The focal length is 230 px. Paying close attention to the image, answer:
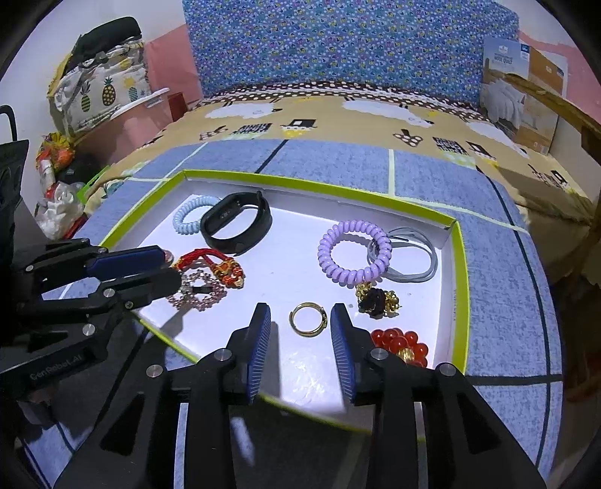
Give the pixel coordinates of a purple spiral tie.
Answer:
[353,256]

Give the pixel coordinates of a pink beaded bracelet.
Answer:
(205, 292)

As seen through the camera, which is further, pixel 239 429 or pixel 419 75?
pixel 419 75

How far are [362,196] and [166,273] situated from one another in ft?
0.485

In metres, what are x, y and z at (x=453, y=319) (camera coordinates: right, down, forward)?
(0.090, 0.039, 0.109)

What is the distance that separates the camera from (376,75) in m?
0.906

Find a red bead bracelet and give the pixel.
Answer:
[400,344]

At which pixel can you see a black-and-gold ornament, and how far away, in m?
(376,299), 0.128 m

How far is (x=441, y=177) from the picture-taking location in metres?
0.237

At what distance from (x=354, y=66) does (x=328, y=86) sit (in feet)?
0.660

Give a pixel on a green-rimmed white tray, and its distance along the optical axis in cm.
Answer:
(460,286), 11.5 cm

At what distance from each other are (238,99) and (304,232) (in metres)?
1.062

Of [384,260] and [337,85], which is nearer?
[384,260]

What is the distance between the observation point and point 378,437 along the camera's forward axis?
43 mm

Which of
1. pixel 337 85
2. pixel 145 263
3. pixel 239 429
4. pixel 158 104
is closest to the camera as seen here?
pixel 239 429

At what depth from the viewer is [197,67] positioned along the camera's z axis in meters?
0.986

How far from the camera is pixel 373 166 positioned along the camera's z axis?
0.253m

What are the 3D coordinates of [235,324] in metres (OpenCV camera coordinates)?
(-0.040, 0.046, 0.139)

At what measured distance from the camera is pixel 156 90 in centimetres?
106.5

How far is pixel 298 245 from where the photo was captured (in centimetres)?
17.9

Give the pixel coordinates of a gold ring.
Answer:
[308, 319]

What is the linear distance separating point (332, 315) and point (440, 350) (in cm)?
7.2

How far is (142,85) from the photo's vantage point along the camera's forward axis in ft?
2.237
